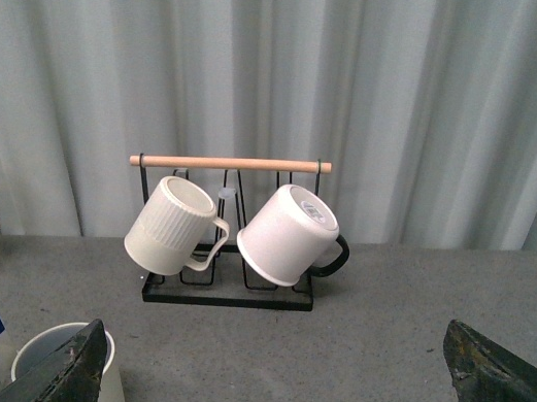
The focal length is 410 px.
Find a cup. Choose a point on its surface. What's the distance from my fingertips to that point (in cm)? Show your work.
Where the fingertips would meet: at (265, 330), depth ≈ 10.0 cm
Cup: at (178, 211), depth ≈ 45.7 cm
Forward = object depth - fingertip depth = 45.7 - 10.0 = 35.7 cm
Right of the fingertips ≈ -6.9 cm
Down from the fingertips ≈ -5.1 cm
Distance = sqrt(forward^2 + right^2 + down^2) = sqrt(35.7^2 + (-6.9)^2 + (-5.1)^2) = 36.7 cm
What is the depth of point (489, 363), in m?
0.083
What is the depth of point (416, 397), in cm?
41.8
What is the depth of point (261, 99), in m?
0.617
